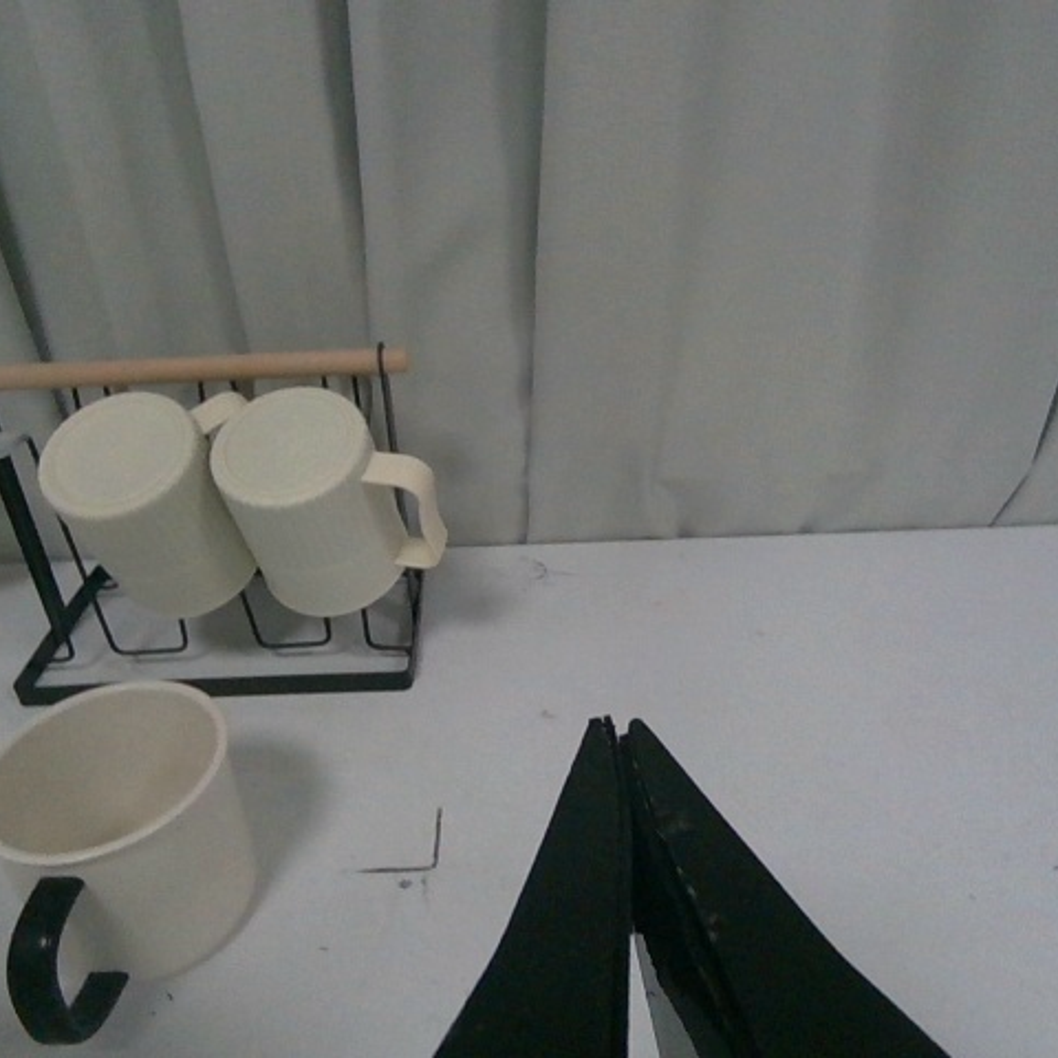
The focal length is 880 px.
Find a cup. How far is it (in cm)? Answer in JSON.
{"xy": [109, 805], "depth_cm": 38.7}
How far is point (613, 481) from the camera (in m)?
0.583
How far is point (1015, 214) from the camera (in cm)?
47.3
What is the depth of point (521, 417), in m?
0.549
